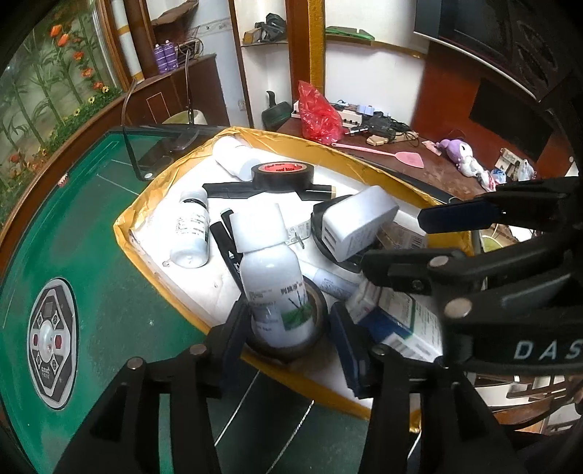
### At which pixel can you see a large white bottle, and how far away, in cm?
<235, 157>, 22 centimeters

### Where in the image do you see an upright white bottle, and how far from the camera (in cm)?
<272, 277>, 11 centimeters

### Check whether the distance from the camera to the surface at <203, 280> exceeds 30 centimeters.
no

